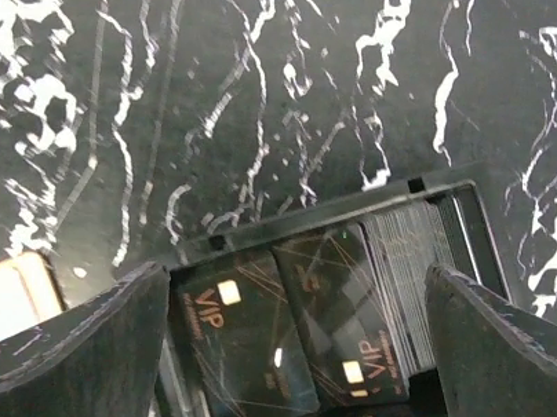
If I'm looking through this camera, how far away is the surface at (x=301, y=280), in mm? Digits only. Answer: 289
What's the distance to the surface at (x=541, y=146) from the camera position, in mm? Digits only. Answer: 321
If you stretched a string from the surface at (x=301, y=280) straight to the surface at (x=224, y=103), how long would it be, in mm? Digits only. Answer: 109
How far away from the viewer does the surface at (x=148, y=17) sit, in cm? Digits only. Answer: 31.1
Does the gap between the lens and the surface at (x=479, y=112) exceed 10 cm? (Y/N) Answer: Y
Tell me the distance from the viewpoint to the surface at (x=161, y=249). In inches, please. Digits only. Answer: 11.9
